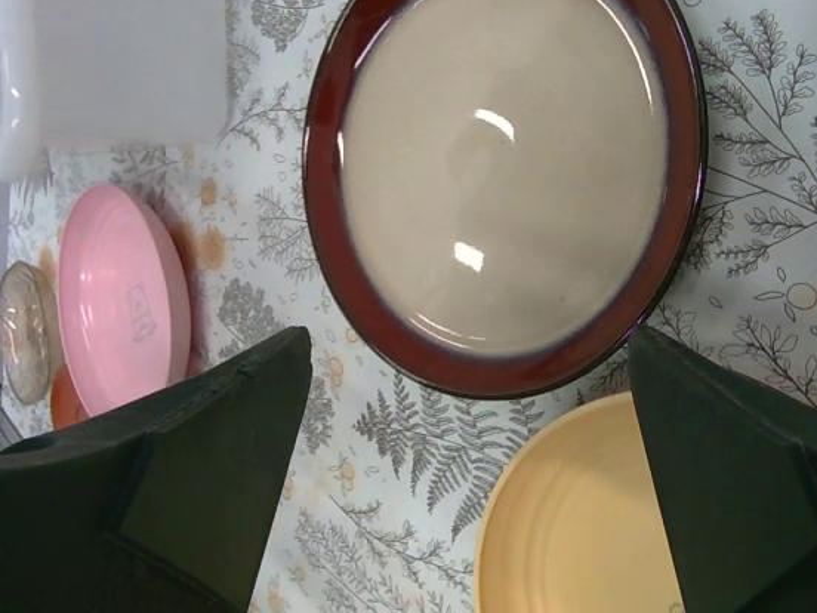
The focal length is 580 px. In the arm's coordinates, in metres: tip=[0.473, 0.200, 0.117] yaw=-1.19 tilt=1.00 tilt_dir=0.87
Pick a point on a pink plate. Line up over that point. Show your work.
Pink plate: pixel (123, 286)
Spot straight below the gripper: (604, 309)
Gap right in the image ≈ -0.423 m
Gap up in the image ≈ -0.010 m (measured parallel to the ground, though from here the point appears above the landing spot)
Image right, in the arm's axes = (cos(yaw), sin(yaw)) = (cos(-1.19), sin(-1.19)) = (0.372, -0.928)
Image up, in the arm's axes = (-sin(yaw), cos(yaw)) = (0.928, 0.372)
Move = gap right * image right + gap up * image up = -0.423 * (0.372, -0.928) + (-0.010) * (0.928, 0.372) = (-0.167, 0.389) m
Target = tip + move = (0.473, 0.200) + (-0.167, 0.389) = (0.306, 0.589) m
Length of the move = sqrt((-0.167)^2 + 0.389^2) = 0.423 m
Already lined up (within 0.02 m)? 0.423 >= 0.02, so no
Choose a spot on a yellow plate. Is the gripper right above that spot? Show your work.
Yellow plate: pixel (573, 542)
Spot straight below the gripper: (604, 309)
Gap right in the image ≈ -0.017 m
Gap up in the image ≈ -0.100 m
Image right, in the arm's axes = (cos(yaw), sin(yaw)) = (cos(-1.19), sin(-1.19)) = (0.372, -0.928)
Image up, in the arm's axes = (-sin(yaw), cos(yaw)) = (0.928, 0.372)
Move = gap right * image right + gap up * image up = -0.017 * (0.372, -0.928) + (-0.100) * (0.928, 0.372) = (-0.099, -0.021) m
Target = tip + move = (0.473, 0.200) + (-0.099, -0.021) = (0.374, 0.179) m
Length of the move = sqrt((-0.099)^2 + (-0.021)^2) = 0.101 m
Lined up (within 0.02 m)? 0.101 >= 0.02, so no
